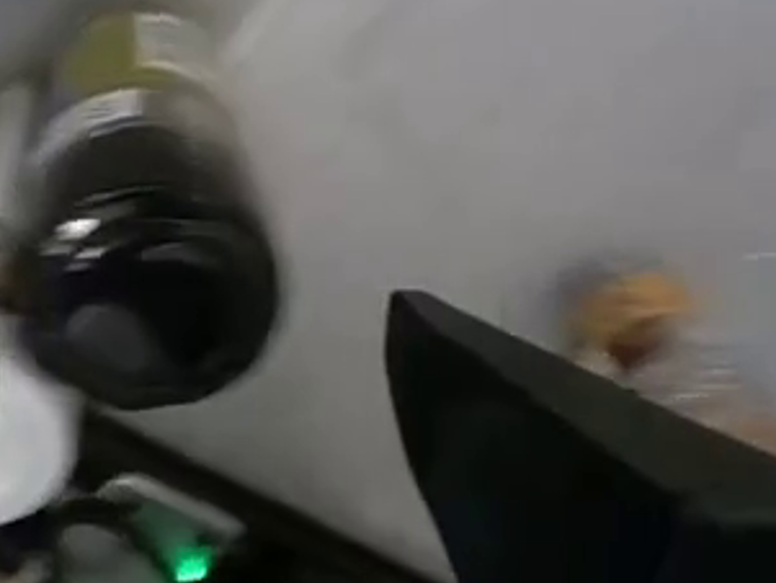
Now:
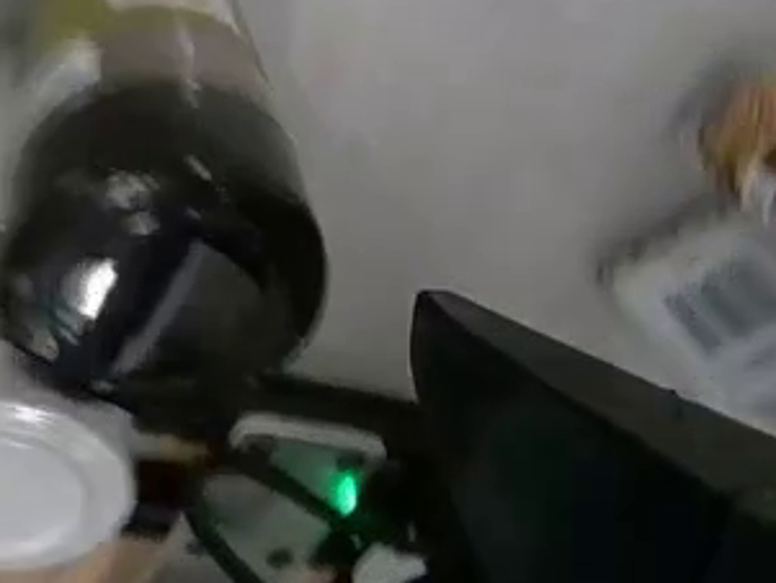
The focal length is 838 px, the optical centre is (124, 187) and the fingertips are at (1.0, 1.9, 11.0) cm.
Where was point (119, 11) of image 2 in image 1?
[149, 68]
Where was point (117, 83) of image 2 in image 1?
[148, 121]
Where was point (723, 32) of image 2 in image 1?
[594, 235]
